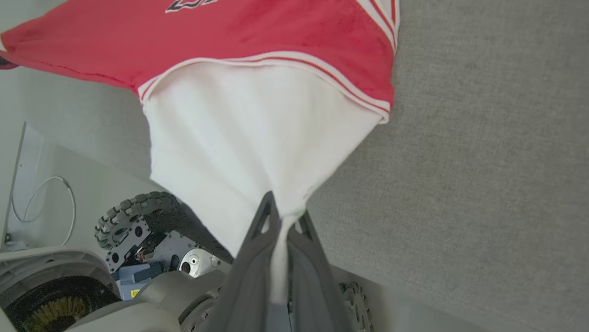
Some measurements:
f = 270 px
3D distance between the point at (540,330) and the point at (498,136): 5 inches
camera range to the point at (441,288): 8 inches
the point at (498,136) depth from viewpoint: 7 inches
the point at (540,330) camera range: 6 inches
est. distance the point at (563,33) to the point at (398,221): 6 inches
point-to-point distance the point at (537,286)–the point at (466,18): 7 inches
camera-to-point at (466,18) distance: 8 inches
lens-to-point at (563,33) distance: 7 inches
